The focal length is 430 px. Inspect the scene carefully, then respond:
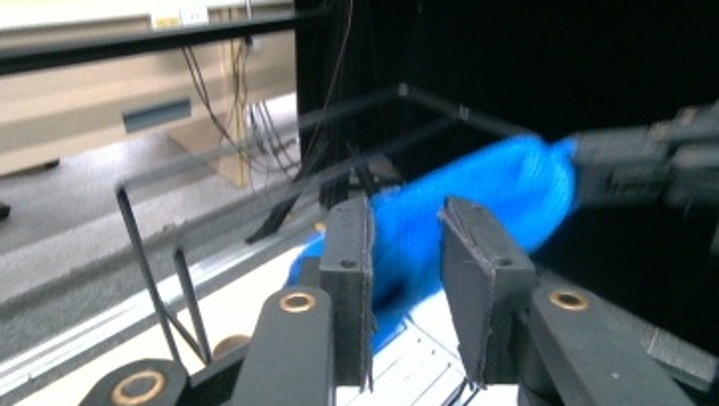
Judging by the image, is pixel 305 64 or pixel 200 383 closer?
pixel 200 383

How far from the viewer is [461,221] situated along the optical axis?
9.3cm

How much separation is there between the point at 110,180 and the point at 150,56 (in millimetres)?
661

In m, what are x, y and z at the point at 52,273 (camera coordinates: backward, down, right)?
(-1.287, 0.213, -0.920)

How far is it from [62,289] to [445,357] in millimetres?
1245

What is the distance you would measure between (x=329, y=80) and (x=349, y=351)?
1332 millimetres

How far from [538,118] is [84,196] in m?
1.572

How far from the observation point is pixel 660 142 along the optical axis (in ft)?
0.618

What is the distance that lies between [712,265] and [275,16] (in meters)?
1.233

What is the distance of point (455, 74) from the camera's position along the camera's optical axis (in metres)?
1.277

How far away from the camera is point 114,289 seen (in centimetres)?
125.5

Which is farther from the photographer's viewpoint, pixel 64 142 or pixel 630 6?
pixel 64 142

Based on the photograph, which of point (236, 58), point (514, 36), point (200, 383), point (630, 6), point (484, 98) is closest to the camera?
point (200, 383)

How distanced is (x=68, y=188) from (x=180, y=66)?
0.719m

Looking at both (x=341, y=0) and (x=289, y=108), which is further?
(x=289, y=108)

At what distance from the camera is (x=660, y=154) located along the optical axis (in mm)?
180

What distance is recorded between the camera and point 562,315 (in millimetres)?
63

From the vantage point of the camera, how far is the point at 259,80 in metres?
1.558

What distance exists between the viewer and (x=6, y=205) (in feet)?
4.795

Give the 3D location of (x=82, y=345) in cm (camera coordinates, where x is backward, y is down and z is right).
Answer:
(-110.0, 36.7, -71.1)

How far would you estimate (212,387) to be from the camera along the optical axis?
0.063m

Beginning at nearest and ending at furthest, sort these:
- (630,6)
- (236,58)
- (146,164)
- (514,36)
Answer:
(630,6), (514,36), (236,58), (146,164)

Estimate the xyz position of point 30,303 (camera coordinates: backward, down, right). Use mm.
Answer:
(-1194, 281, -915)
